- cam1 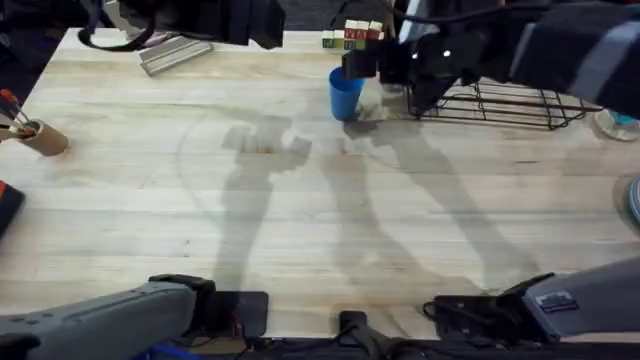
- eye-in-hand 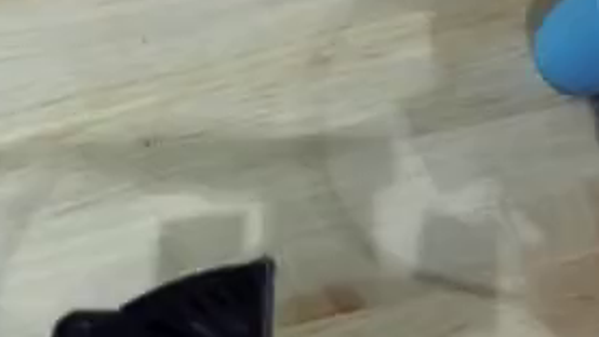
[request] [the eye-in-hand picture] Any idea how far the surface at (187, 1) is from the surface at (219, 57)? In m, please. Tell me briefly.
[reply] My estimate is 0.038 m.
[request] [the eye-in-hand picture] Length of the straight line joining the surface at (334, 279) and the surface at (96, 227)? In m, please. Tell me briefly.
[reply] Estimated: 0.141 m.
